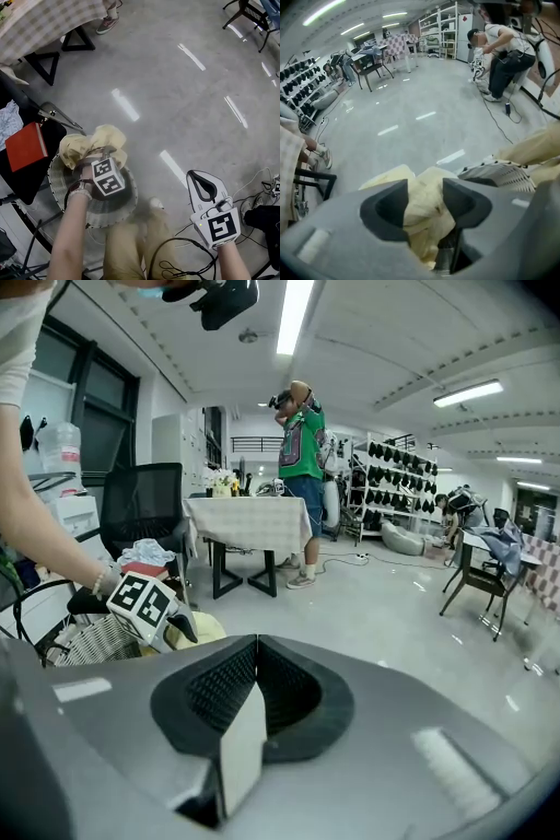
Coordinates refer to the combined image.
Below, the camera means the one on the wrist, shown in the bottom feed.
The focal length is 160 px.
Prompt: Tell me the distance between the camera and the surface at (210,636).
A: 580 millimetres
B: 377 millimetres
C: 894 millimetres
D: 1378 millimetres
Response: B

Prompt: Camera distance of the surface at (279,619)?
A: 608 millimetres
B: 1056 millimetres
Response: B

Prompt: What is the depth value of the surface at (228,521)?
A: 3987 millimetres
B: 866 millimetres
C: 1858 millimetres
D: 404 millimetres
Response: B

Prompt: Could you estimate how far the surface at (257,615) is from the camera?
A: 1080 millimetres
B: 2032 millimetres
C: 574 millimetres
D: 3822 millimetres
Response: A

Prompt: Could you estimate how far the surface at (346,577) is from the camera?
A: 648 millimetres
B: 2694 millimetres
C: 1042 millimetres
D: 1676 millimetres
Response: D

